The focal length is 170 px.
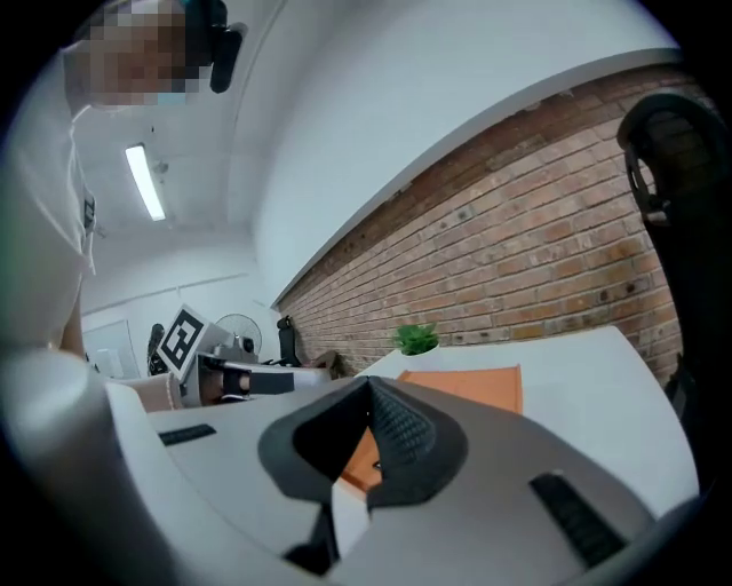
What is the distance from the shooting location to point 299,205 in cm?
126.1

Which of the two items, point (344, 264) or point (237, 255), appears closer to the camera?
point (344, 264)

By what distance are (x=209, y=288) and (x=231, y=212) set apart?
1.419 meters

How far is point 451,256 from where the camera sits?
0.665 metres

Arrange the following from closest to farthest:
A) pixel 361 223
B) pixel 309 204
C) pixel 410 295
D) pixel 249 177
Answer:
pixel 410 295 → pixel 361 223 → pixel 309 204 → pixel 249 177

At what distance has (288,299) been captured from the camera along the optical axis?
2327 mm

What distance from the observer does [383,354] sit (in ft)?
3.572

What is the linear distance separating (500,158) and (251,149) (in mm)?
2610

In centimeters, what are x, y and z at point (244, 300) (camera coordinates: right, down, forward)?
(-218.5, 16.5, 266.7)

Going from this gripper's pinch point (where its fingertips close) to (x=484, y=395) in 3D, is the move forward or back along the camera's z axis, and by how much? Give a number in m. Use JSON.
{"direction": "forward", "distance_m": 0.109}

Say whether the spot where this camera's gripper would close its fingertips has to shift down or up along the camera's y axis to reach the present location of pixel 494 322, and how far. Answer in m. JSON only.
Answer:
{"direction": "down", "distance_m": 0.068}

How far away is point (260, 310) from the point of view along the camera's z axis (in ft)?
9.150

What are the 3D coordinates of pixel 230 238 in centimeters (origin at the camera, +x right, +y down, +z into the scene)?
(-262.7, -100.1, 271.5)

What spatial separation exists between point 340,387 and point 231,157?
2.854 metres

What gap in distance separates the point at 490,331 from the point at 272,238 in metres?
2.278

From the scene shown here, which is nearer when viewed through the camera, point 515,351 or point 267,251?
point 515,351

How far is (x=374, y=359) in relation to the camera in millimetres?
1172

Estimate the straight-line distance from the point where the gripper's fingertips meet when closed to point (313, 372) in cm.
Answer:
6.4

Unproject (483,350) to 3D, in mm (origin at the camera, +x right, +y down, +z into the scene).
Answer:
(367, 191, 478)

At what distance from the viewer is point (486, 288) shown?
1.912ft

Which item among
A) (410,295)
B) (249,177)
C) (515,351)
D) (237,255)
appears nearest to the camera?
(515,351)

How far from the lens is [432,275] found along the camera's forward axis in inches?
29.20

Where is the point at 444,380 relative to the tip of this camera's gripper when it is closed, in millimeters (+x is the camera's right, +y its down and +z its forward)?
(155, 121, 193)

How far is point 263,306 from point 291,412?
3.351 m

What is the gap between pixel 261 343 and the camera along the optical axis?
2.650m

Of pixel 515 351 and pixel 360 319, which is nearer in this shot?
pixel 515 351

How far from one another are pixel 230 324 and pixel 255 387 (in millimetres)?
2931
